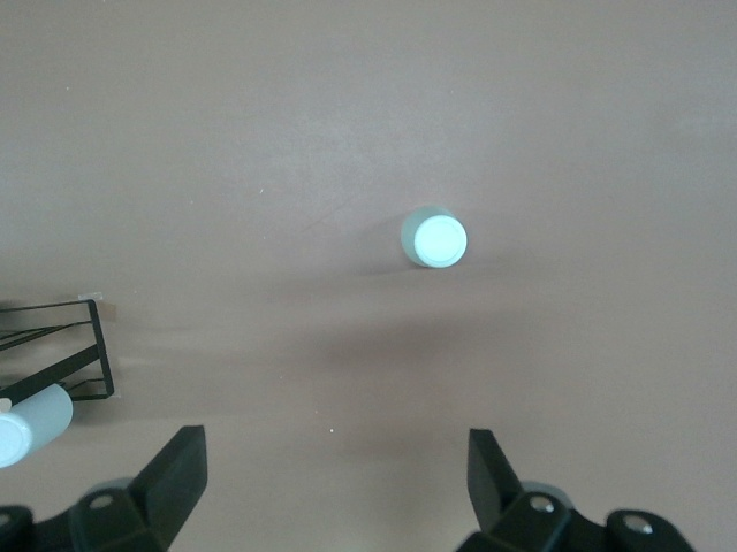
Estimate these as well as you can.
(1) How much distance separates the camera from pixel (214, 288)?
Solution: about 56.4 cm
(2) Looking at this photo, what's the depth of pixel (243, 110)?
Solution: about 52.9 cm
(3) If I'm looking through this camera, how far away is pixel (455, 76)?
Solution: about 52.5 cm
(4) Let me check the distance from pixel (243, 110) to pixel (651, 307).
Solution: about 57.1 cm
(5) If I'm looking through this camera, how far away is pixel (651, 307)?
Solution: about 57.5 cm
